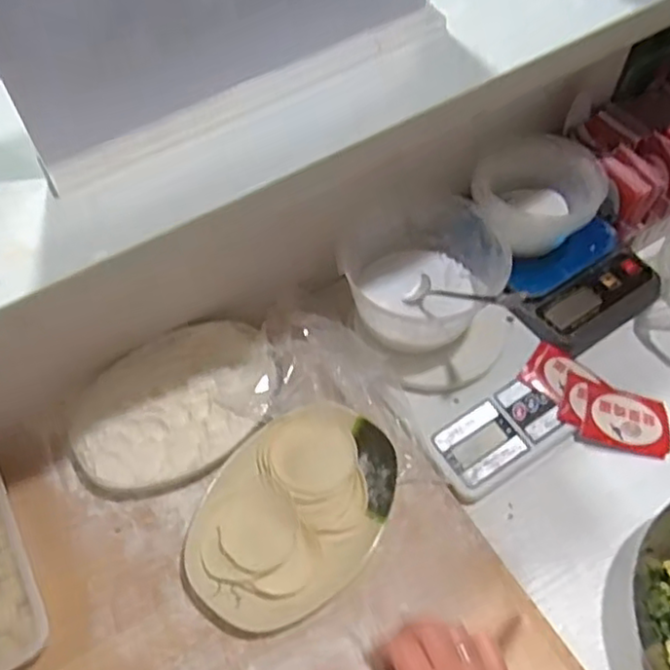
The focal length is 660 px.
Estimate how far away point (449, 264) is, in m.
0.580
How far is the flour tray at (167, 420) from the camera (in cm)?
60.5
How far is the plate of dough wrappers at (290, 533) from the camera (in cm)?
55.4
